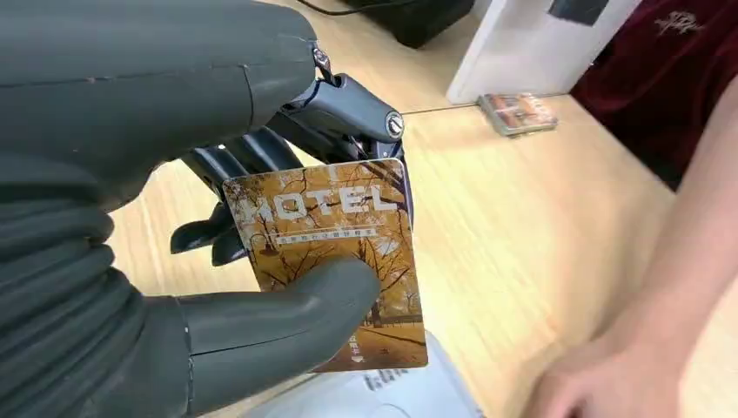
<question>Okay, pixel (432, 313) versus pixel (407, 77): which one's closer to the camera?
1) pixel (432, 313) 2) pixel (407, 77)</question>
<answer>1) pixel (432, 313)</answer>
<question>I'd like to know which is nearer the camera: pixel (583, 44) or pixel (644, 392).
1) pixel (583, 44) 2) pixel (644, 392)</question>
<answer>2) pixel (644, 392)</answer>
<question>Work out whether pixel (548, 341) or pixel (399, 68) is the more distant one.
1) pixel (399, 68) 2) pixel (548, 341)</question>
<answer>1) pixel (399, 68)</answer>
<question>Pixel (577, 288) is how far from the camera?
1) 97 millimeters 2) 520 millimeters 3) 297 millimeters 4) 170 millimeters</question>
<answer>3) 297 millimeters</answer>
